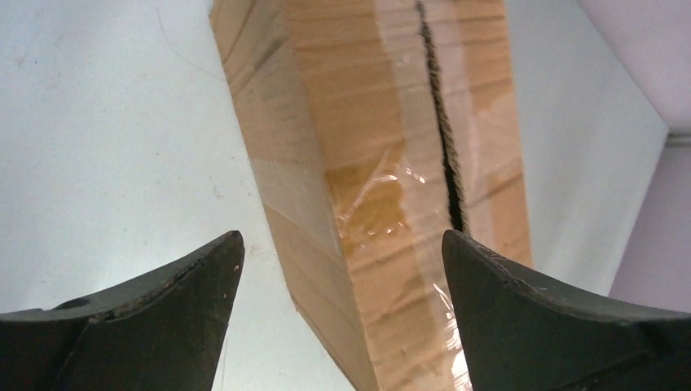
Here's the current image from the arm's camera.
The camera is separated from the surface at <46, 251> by 28 centimetres.
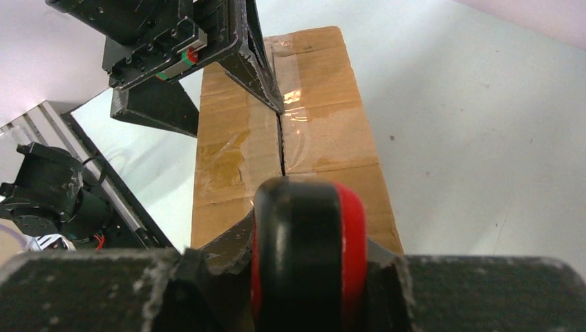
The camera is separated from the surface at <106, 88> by 63 centimetres.
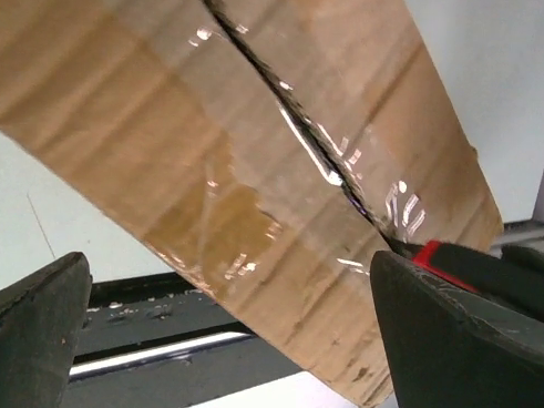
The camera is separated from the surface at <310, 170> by 18 centimetres.
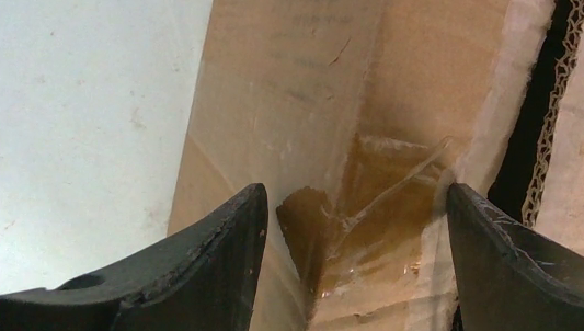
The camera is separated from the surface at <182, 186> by 29 centimetres.
